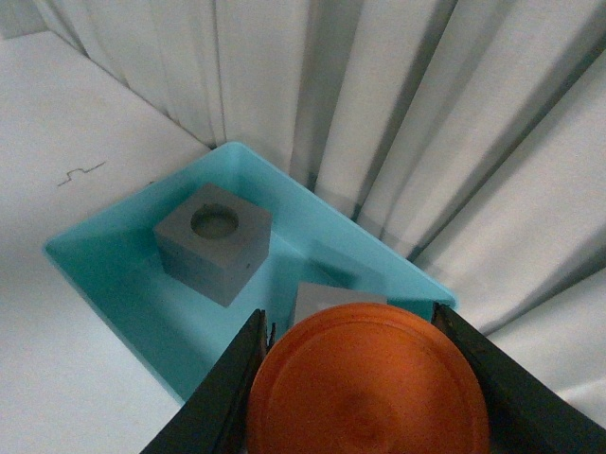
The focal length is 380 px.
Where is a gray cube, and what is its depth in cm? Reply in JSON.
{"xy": [213, 240], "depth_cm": 38.7}
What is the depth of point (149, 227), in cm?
42.7
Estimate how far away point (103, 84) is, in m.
0.658
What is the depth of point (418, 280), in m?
0.385
